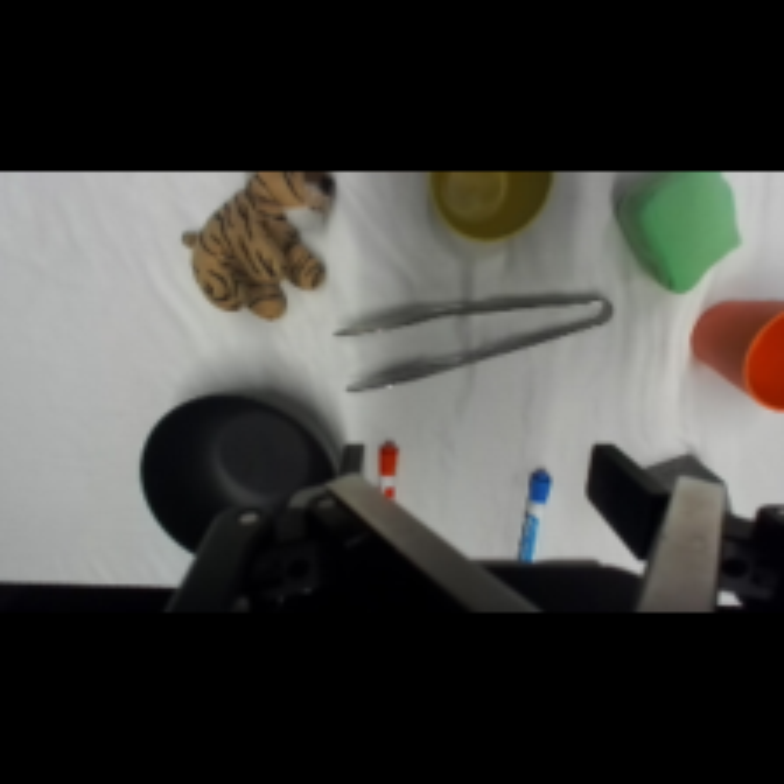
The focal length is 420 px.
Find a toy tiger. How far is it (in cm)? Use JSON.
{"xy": [257, 243], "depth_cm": 29.6}
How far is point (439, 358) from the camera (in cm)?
38.7
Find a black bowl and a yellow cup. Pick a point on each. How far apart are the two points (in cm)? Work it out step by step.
Black bowl: pixel (229, 460), depth ~ 42.7 cm
Yellow cup: pixel (488, 197), depth ~ 33.9 cm
Gap in the image plane ~ 32.9 cm
Depth gap = 42.7 - 33.9 = 8.8 cm
Straight-line distance = sqrt(gap in the image plane**2 + depth gap**2) = sqrt(32.9**2 + 8.8**2) = 34.1 cm
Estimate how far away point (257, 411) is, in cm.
40.5
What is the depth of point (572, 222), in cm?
34.5
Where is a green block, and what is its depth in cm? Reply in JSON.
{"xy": [677, 229], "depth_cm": 30.4}
